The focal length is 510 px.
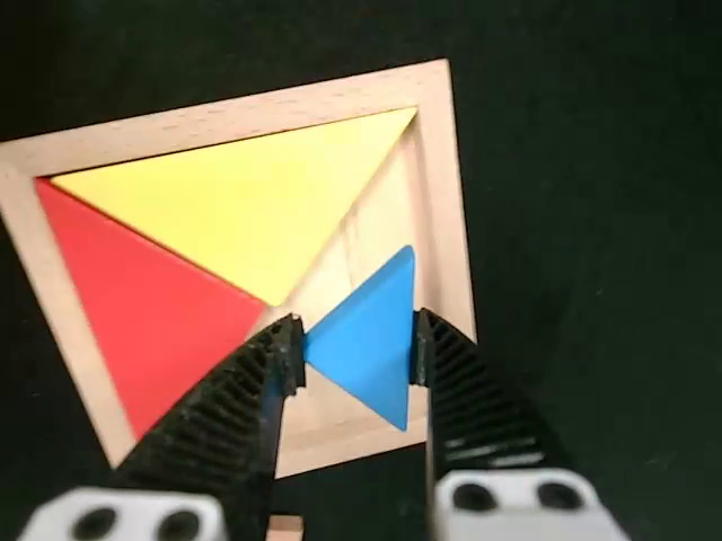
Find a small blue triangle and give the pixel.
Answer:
(367, 344)

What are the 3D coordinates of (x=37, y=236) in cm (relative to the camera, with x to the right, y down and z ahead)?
(-8.6, -0.7, 13.9)

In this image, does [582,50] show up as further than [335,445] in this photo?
No

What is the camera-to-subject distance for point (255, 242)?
0.151 meters

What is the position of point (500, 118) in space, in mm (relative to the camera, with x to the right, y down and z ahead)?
(44, -44, 156)

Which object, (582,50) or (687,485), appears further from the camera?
(687,485)

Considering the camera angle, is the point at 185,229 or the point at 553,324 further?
the point at 553,324

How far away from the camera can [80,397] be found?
16.0 cm

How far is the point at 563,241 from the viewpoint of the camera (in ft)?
0.568

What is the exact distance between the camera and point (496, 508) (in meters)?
0.075

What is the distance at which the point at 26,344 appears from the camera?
152mm

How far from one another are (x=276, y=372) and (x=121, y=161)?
0.073 metres

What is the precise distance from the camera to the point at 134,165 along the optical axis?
13.8 centimetres

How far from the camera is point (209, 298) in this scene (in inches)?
6.06

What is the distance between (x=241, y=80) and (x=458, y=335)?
0.290 ft

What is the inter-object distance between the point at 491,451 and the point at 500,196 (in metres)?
0.096

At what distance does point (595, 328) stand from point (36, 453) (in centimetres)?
19.4

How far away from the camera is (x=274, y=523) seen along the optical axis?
184mm
